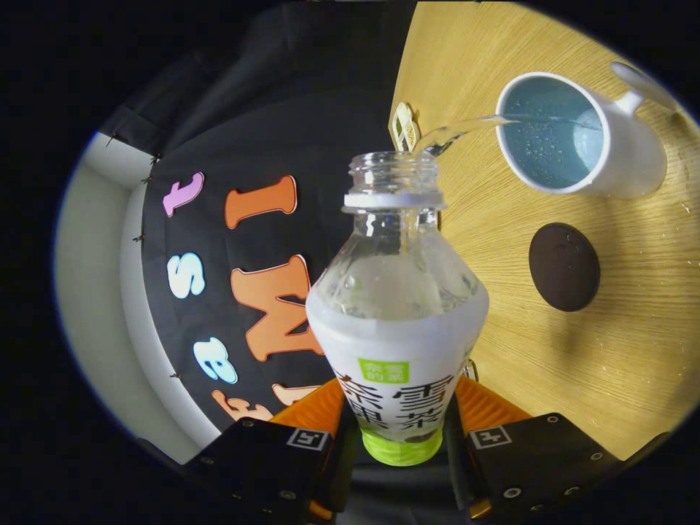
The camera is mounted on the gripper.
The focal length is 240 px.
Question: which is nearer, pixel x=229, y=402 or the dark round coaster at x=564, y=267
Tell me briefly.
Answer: The dark round coaster at x=564, y=267, by the look of it.

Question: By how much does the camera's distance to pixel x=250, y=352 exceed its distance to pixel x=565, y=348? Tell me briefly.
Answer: Pixel x=250, y=352 sits 595 mm further back.

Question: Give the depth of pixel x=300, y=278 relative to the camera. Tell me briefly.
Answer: Approximately 759 mm.

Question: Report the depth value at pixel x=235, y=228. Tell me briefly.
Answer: The camera is 822 mm from pixel x=235, y=228.

